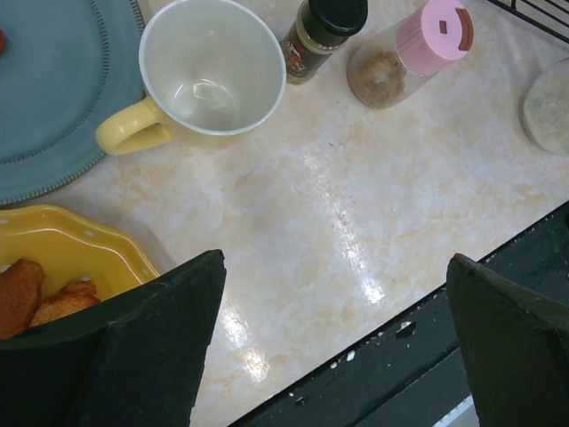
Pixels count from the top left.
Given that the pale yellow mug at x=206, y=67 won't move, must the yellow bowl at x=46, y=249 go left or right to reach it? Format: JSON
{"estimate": "right"}
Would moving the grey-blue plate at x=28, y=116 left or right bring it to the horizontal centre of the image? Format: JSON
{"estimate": "right"}
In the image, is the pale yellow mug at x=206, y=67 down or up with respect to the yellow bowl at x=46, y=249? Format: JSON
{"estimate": "up"}
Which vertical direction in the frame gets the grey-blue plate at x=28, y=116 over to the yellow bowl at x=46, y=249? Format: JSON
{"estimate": "down"}
